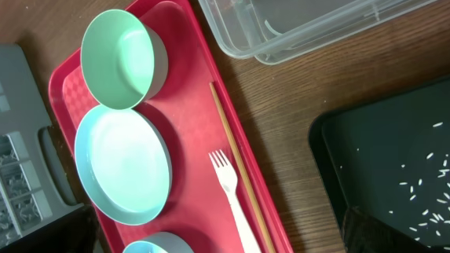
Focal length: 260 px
Prompt: From the jaws, how far left or right is the light blue bowl located at (123, 163)?
Response: left: 14.8 cm

Prompt: From the jaws, how far left or right is the black tray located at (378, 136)?
Response: right: 15.2 cm

Prompt: Would moving the gripper 20 cm in its pointing direction leave it still before the light blue bowl located at (123, 163)?
Response: yes

Prompt: How far ahead along the tool axis is the black tray from the TCP?
Response: ~14.7 cm

